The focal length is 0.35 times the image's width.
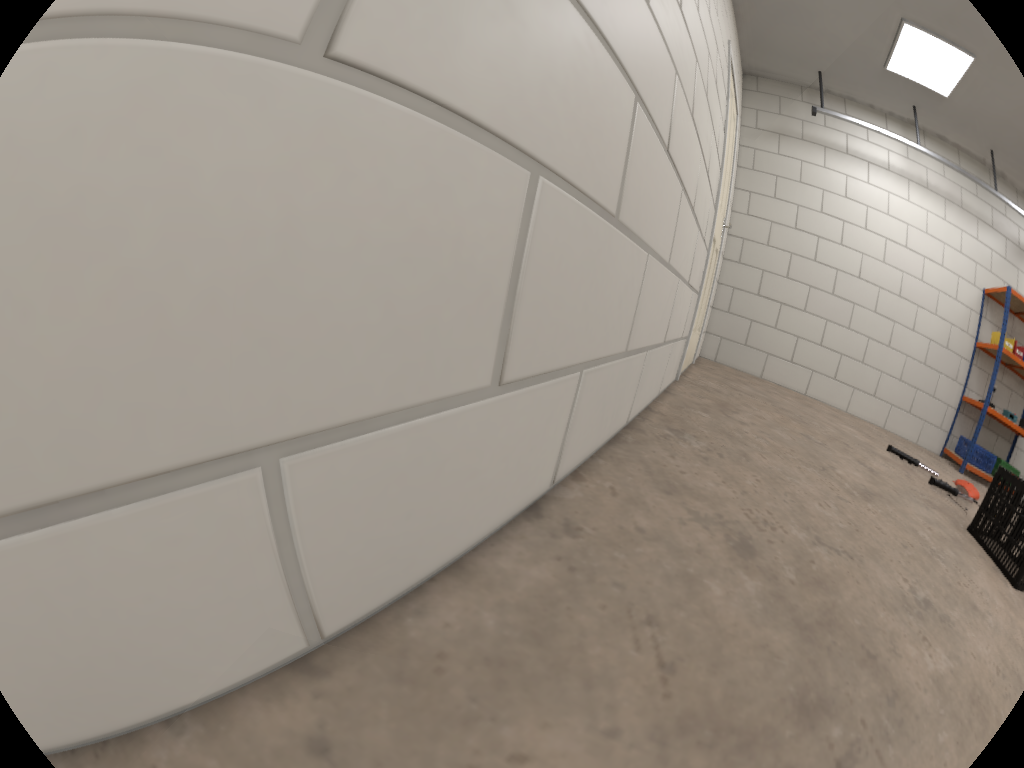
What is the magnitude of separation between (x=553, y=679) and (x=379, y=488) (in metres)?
0.255

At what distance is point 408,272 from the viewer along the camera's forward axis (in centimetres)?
22.5

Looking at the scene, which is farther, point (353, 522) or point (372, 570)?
point (372, 570)

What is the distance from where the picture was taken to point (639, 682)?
10.51 inches

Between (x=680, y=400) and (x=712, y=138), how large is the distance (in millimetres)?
1080

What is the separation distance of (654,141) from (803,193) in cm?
294.6

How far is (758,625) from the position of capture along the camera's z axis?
0.331 m

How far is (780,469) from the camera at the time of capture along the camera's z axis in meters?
0.845

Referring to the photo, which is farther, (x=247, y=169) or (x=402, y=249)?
(x=402, y=249)

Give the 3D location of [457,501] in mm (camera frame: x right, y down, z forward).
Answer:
(-58, 126, 369)

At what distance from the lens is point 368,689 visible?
0.222 metres

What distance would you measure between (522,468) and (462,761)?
0.365 metres

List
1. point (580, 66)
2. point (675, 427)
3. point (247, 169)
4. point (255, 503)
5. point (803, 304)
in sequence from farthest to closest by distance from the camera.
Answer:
point (803, 304)
point (675, 427)
point (580, 66)
point (255, 503)
point (247, 169)

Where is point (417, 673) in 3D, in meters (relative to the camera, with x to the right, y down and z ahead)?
(-0.088, 0.271, 0.252)

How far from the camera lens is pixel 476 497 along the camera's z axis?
401 mm

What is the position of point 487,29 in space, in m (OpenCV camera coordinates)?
(-0.019, -0.269, 0.178)

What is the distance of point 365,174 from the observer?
170mm

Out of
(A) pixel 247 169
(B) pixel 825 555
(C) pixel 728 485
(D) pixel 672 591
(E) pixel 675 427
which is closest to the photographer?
(A) pixel 247 169

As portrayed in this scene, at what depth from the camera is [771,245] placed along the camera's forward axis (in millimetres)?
2331

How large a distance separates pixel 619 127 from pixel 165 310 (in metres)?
0.525

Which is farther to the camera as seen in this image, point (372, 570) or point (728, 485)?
point (728, 485)

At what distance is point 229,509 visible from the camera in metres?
0.160

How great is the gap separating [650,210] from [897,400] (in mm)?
3308
